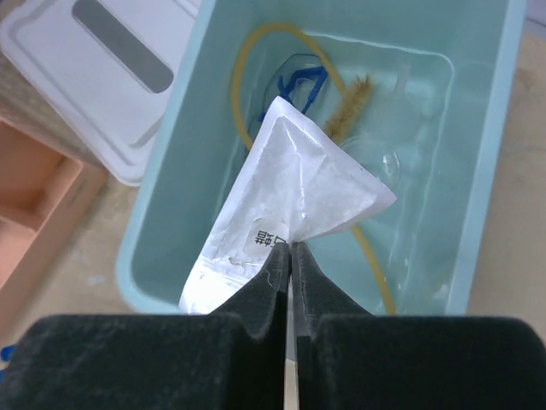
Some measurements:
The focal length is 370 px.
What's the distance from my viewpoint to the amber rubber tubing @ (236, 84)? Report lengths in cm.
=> 31.9 cm
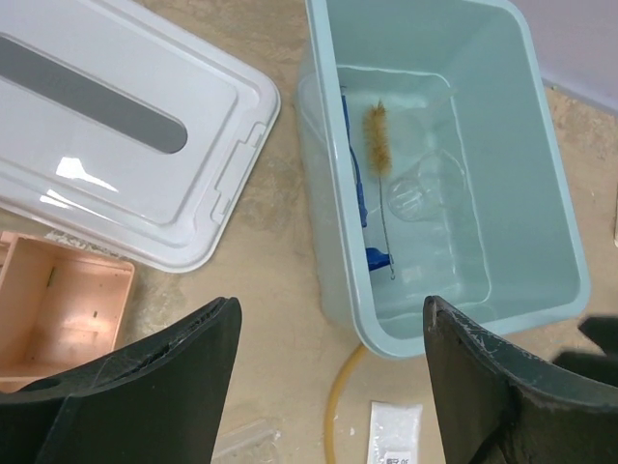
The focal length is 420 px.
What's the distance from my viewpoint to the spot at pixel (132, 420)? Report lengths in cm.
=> 7.9 cm
